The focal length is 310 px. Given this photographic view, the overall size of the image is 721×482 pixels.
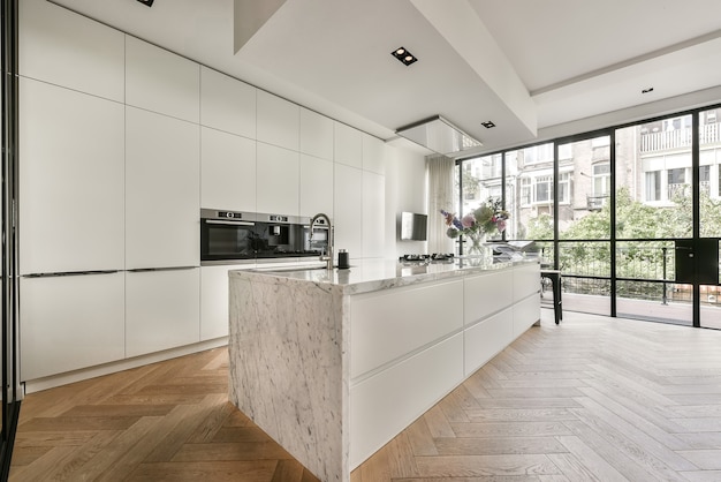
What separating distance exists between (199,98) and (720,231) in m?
5.66

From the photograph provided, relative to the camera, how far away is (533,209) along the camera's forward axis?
4.94 metres

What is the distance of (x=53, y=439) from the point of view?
5.00ft

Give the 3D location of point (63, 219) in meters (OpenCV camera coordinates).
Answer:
(-1.97, -0.14, 2.09)

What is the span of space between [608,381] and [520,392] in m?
0.72

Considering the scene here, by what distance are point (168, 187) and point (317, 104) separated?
75.5 inches

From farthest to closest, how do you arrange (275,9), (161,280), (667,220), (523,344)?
(667,220) > (523,344) > (161,280) > (275,9)

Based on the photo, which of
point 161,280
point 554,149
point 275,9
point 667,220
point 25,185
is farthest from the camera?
point 554,149

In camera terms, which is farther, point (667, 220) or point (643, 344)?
point (667, 220)

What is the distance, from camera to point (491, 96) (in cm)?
254

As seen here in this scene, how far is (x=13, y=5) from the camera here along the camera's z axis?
5.95ft

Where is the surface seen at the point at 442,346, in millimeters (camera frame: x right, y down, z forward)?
(472, 604, 1805)

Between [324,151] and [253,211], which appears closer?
[253,211]

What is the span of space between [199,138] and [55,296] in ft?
5.16

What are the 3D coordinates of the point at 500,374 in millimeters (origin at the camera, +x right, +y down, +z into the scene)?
(1019, 968, 2291)

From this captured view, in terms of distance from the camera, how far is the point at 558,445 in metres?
1.47

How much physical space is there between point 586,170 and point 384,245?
3.08 meters

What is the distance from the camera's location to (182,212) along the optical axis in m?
2.66

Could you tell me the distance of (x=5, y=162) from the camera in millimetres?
1663

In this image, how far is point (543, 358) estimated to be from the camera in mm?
2619

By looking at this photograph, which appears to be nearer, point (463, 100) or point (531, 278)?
point (463, 100)

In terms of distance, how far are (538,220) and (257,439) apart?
192 inches

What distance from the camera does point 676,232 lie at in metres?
3.82
